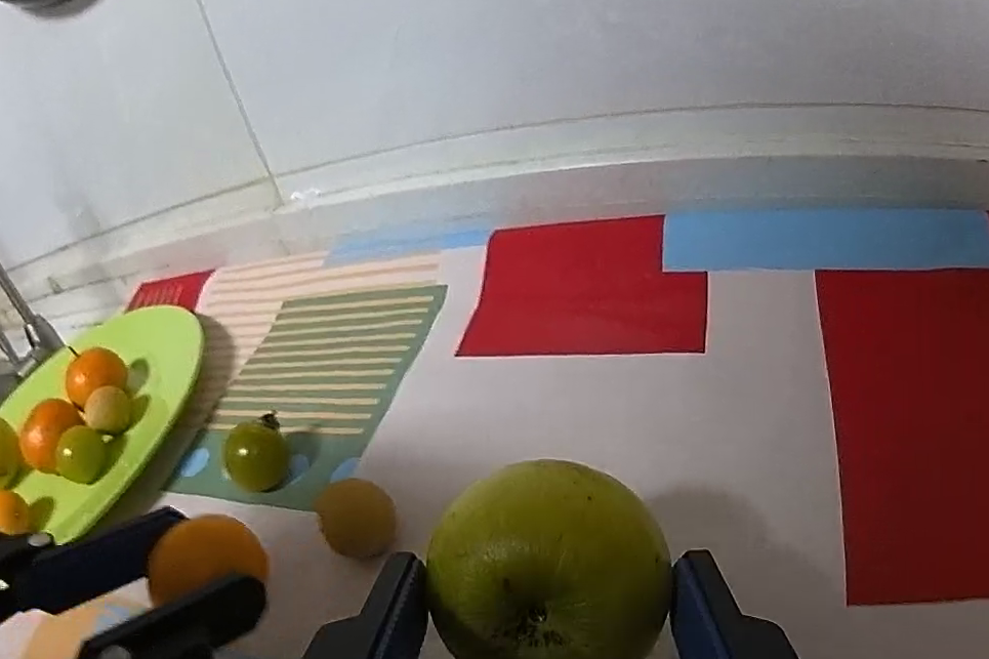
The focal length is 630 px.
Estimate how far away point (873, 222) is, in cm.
24.9
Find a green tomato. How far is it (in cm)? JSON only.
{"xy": [257, 450], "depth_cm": 22.0}
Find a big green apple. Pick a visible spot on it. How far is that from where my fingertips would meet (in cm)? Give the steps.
Where the fingertips would meet: pixel (553, 568), depth ≈ 12.9 cm
Big green apple: pixel (547, 566), depth ≈ 10.1 cm
Ahead = object depth − fingertip depth = 10.1 − 12.9 = -2.8 cm
Right of the fingertips ≈ -0.1 cm
Down from the fingertips ≈ -0.8 cm
Distance = √(ahead² + right² + down²) = √((-2.8)² + (-0.1)² + (-0.8)²) = 2.9 cm
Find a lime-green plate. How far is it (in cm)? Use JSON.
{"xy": [160, 343], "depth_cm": 31.8}
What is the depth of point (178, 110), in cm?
31.7
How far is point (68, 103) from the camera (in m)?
0.321
